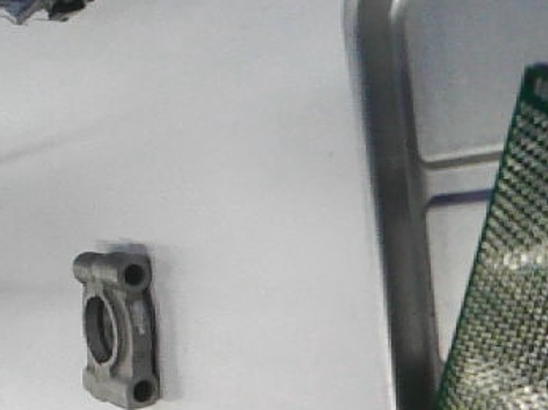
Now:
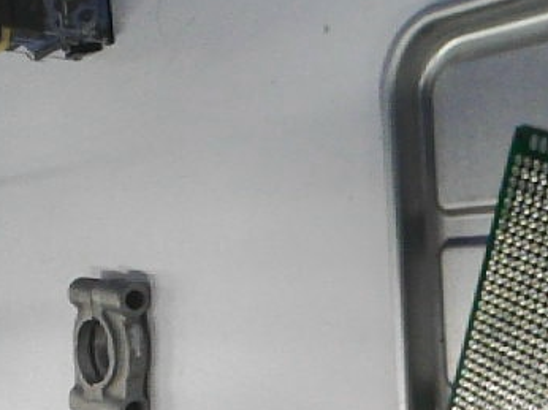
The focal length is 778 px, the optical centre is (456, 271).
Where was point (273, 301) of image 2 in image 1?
[263, 272]
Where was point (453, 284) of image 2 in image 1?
[441, 250]
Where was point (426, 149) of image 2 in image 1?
[403, 92]
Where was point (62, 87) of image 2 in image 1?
[54, 52]
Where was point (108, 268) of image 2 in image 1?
[110, 241]
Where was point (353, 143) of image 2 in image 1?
[330, 91]
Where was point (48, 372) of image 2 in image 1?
[69, 350]
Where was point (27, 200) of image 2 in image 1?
[35, 173]
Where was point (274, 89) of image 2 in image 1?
[247, 35]
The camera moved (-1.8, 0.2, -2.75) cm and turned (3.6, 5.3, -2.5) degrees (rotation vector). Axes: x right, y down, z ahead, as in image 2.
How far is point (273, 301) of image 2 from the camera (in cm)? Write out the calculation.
Match in image 1: (263, 272)
Lens distortion: small
Corrected for the turn = (263, 272) rotated by (-3.6, -5.3, 2.5) degrees = (183, 311)
Disparity in x = 183 - 273 = -90 px
Pixels from centre = 183 - 456 = -273 px
Depth = (focal length * move right - pixels from centre * move ahead) / disparity = (778 * (-1.8) - (-273) * (-2.75)) / (-90) = (-1400.4 - 750.75) / (-90) = -2151.15 / (-90) = 23.9 cm
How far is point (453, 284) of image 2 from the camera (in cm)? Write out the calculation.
Match in image 1: (441, 250)
Lens distortion: small
Corrected for the turn = (441, 250) rotated by (-3.6, -5.3, 2.5) degrees = (369, 297)
Disparity in x = 369 - 453 = -84 px
Pixels from centre = 369 - 456 = -87 px
Depth = (focal length * move right - pixels from centre * move ahead) / disparity = (778 * (-1.8) - (-87) * (-2.75)) / (-84) = (-1400.4 - 239.25) / (-84) = -1639.65 / (-84) = 19.5 cm
